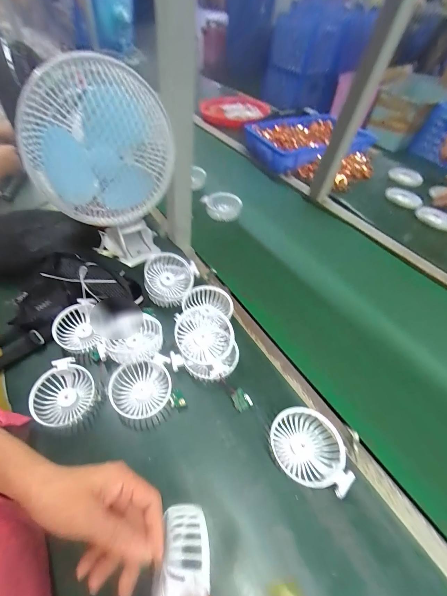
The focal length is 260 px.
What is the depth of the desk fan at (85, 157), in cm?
44.9
